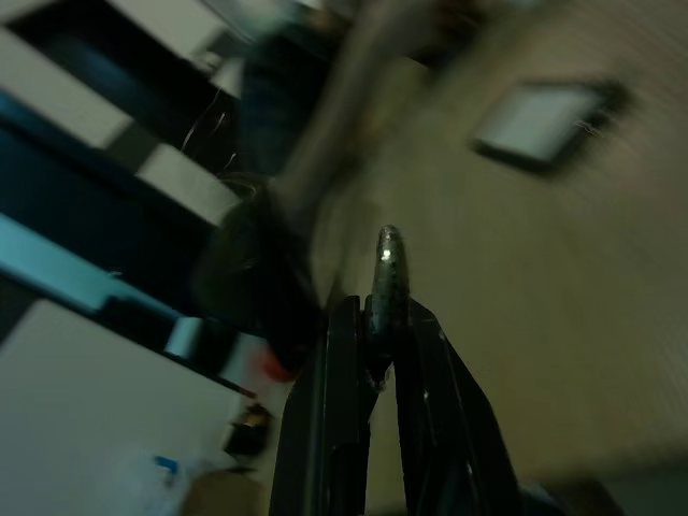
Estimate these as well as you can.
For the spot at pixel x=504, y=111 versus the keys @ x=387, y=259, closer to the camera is the keys @ x=387, y=259.
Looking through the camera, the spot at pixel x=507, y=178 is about 286 mm away.
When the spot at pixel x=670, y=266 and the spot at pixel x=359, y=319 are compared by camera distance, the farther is the spot at pixel x=670, y=266.
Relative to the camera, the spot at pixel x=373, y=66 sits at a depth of 507 mm.
